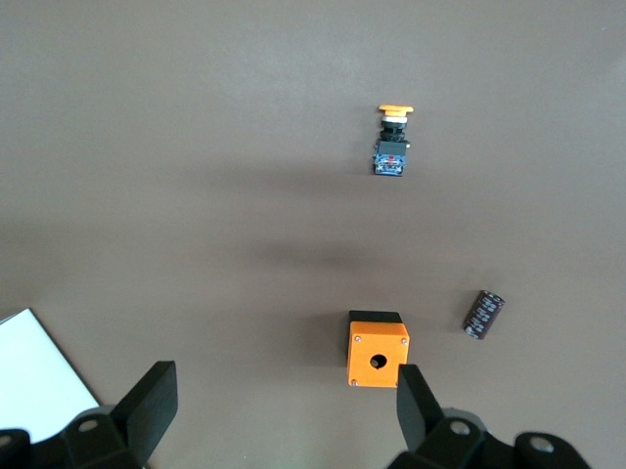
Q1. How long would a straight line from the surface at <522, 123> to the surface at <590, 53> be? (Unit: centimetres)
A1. about 10.1 centimeters

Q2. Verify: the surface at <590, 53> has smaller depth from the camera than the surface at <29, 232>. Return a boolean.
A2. true

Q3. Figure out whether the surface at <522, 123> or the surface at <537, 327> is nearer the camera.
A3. the surface at <522, 123>

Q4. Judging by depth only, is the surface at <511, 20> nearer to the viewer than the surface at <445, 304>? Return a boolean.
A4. true

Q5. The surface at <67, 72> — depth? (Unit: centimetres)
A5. about 44.1 centimeters

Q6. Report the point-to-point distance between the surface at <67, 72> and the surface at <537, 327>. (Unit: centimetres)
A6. about 69.6 centimeters

